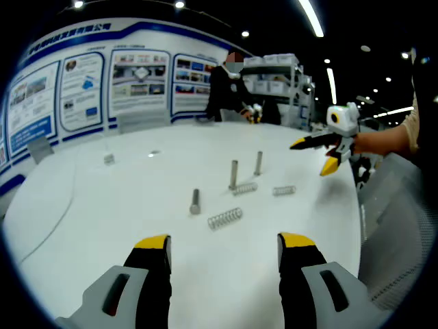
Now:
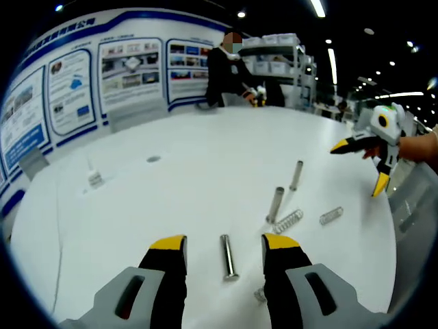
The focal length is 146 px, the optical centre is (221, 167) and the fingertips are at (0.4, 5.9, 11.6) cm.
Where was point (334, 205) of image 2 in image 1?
[288, 184]
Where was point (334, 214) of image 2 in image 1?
[287, 190]
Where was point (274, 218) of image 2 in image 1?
[234, 187]
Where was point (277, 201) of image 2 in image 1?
[234, 171]
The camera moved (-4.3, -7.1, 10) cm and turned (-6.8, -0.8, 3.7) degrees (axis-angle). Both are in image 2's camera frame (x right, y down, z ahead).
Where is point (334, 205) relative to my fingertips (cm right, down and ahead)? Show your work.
In image 1: (288, 184)
Lens distortion: too large to triangulate
Depth ≈ 19.9 cm
Right of the camera ≈ 20.6 cm
Down from the camera ≈ 6.9 cm
Offset = (right, down, depth) - fingertips = (20.6, 6.9, 19.9) - (0.4, 5.9, 11.6) = (20.2, 1.0, 8.3) cm
Between the fingers? no
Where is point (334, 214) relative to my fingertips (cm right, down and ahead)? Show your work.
In image 1: (287, 190)
Lens distortion: too large to triangulate
Depth ≈ 17.7 cm
Right of the camera ≈ 18.6 cm
Down from the camera ≈ 7.6 cm
Offset = (right, down, depth) - fingertips = (18.6, 7.6, 17.7) - (0.4, 5.9, 11.6) = (18.2, 1.7, 6.1) cm
Between the fingers? no
